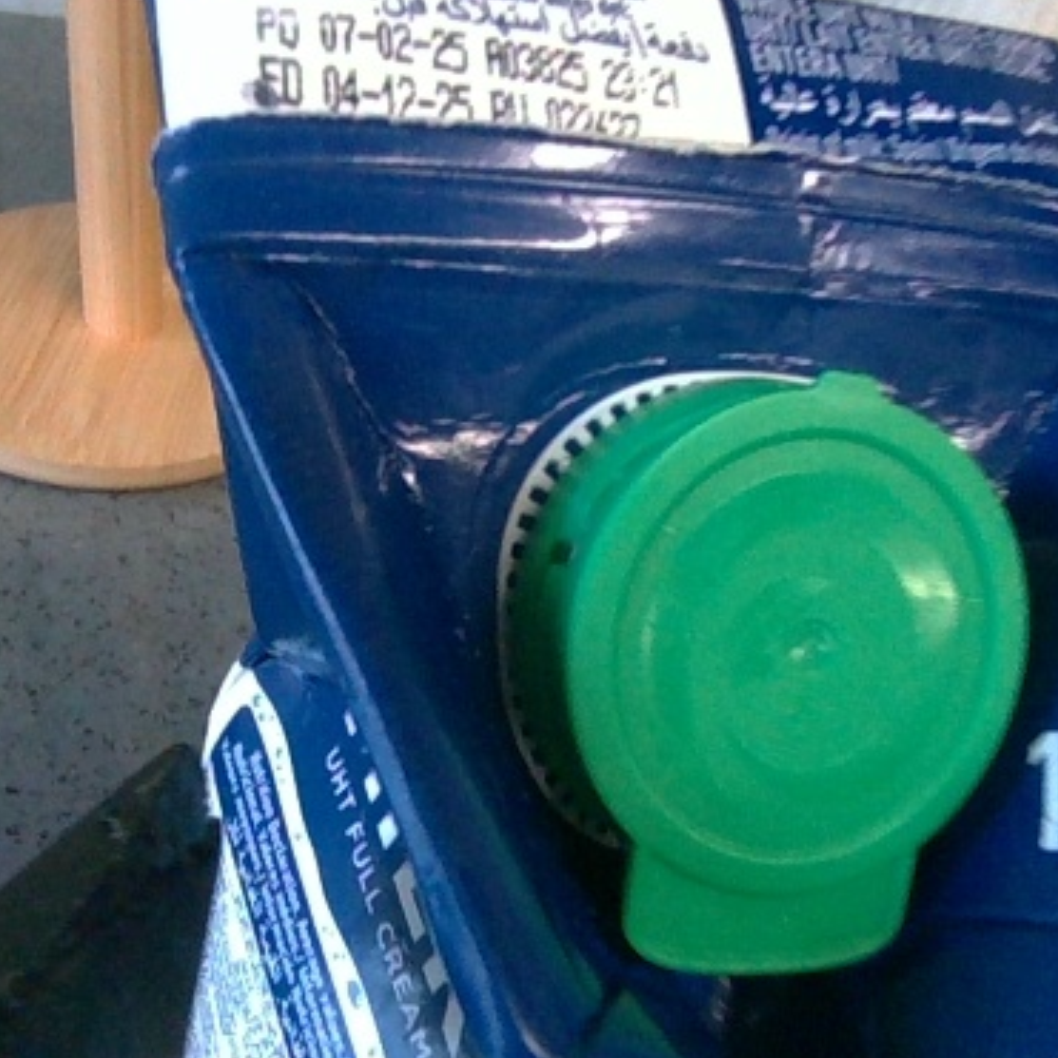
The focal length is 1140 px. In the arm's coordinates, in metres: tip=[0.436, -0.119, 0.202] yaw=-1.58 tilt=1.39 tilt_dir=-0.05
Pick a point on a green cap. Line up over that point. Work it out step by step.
Green cap: at (771, 597)
Where the gripper would land: (626, 761)
Error right in the picture ≈ -0.005 m (measured parallel to the ground, though from here the point appears right of the landing spot)
Error up in the picture ≈ -0.020 m (measured parallel to the ground, though from here the point appears above the landing spot)
Picture right, in the arm's axes = (cos(yaw), sin(yaw)) = (cos(-1.58), sin(-1.58)) = (-0.009, -1.000)
Picture up, in the arm's axes = (-sin(yaw), cos(yaw)) = (1.000, -0.009)
Move = error right × picture right + error up × picture up = -0.005 × (-0.009, -1.000) + (-0.020) × (1.000, -0.009) = (-0.020, 0.005) m
Target = tip + move = (0.436, -0.119) + (-0.020, 0.005) = (0.416, -0.114) m
Distance to move = √((-0.020)² + 0.005²) = 0.021 m
Lined up before moving (within 0.02 m)? 0.021 ≥ 0.02, so no
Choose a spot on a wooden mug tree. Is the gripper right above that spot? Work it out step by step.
Wooden mug tree: at (35, 335)
Where the gripper would land: (626, 761)
Error right in the picture ≈ -0.124 m
Error up in the picture ≈ 0.211 m
Picture right, in the arm's axes = (cos(yaw), sin(yaw)) = (cos(-1.58), sin(-1.58)) = (-0.009, -1.000)
Picture up, in the arm's axes = (-sin(yaw), cos(yaw)) = (1.000, -0.009)
Move = error right × picture right + error up × picture up = -0.124 × (-0.009, -1.000) + 0.211 × (1.000, -0.009) = (0.212, 0.122) m
Target = tip + move = (0.436, -0.119) + (0.212, 0.122) = (0.648, 0.003) m
Distance to move = √(0.212² + 0.122²) = 0.245 m
Lined up (within 0.02 m)? 0.245 ≥ 0.02, so no
